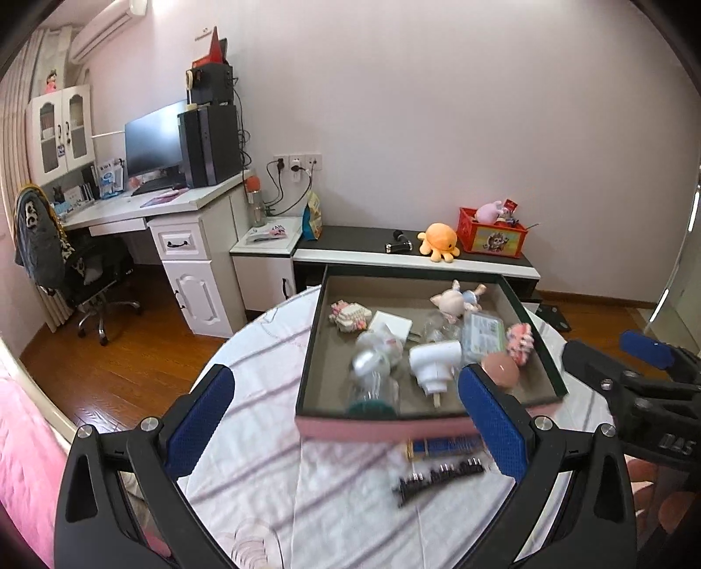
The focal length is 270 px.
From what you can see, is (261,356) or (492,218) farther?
(492,218)

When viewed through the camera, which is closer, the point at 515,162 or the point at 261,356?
the point at 261,356

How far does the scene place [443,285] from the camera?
0.394 m

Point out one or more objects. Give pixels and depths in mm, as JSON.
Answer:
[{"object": "blue stick", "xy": [445, 447], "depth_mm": 214}, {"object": "white plug", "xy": [432, 363], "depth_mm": 260}, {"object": "black comb-like clip", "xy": [438, 479], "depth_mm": 191}, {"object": "desk", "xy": [175, 205], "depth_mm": 864}, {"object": "round pink case", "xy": [500, 370], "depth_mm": 233}, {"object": "shallow dark-rimmed box", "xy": [312, 345], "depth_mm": 278}]

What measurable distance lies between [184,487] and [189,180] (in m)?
1.200

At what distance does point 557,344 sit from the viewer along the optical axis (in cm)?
31.9

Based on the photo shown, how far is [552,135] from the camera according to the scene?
3.140ft

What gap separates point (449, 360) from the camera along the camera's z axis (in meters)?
0.255

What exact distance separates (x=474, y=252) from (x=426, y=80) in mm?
876

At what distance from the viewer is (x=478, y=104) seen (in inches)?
38.12

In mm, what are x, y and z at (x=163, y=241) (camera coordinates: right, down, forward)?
(-768, -200, 953)

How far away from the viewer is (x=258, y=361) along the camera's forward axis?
31.3 centimetres

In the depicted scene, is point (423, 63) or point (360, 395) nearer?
point (360, 395)

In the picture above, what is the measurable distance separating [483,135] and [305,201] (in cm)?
99.3

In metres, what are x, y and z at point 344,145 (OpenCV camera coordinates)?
(0.003, -0.693, 1.186)

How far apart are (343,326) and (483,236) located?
108.9 centimetres

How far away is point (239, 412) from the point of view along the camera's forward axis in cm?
25.2

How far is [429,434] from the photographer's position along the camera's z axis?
0.715 ft
